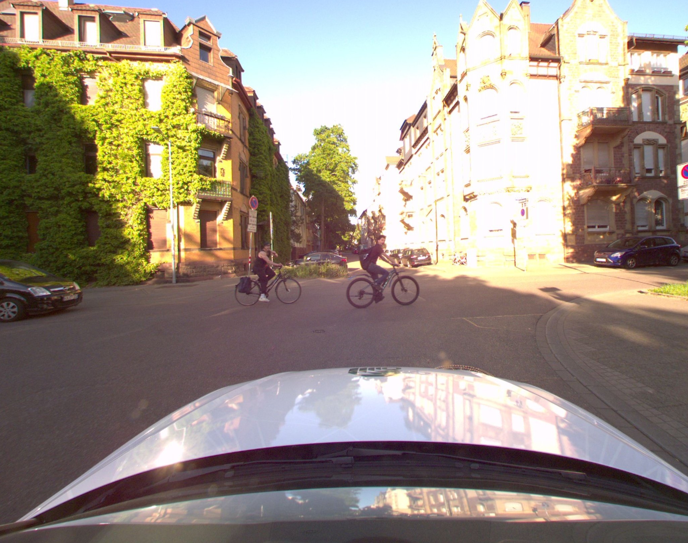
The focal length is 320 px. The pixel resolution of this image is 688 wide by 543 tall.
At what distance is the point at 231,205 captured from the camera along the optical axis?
18.7m

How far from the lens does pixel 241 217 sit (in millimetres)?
21397

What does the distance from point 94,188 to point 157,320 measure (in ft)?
41.2

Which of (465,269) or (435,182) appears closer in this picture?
(465,269)

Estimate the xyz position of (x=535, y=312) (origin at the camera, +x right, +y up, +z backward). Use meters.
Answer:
(4.23, -0.87, -6.87)

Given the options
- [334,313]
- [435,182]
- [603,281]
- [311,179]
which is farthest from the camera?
[311,179]

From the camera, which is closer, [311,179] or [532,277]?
[532,277]

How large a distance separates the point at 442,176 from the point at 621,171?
38.7 ft

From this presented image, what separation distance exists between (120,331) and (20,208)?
15320mm

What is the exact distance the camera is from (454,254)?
78.0 feet

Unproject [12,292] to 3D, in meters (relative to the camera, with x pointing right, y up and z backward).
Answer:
(-8.02, -0.45, -8.69)

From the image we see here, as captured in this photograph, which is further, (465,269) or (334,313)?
(465,269)

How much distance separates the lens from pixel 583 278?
11504mm

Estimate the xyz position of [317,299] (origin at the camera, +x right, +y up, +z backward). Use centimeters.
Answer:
(-73, -78, -977)

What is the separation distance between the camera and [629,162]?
59.7ft

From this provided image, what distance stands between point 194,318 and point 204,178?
37.4 feet

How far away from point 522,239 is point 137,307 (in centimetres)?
1878

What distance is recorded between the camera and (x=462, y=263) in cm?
2246

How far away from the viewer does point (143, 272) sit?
1697 cm

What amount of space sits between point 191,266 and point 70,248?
5.35 meters

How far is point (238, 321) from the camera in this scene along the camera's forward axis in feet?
23.6

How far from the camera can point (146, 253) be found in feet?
56.3

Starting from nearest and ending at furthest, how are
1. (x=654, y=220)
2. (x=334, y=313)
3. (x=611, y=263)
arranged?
(x=334, y=313)
(x=611, y=263)
(x=654, y=220)
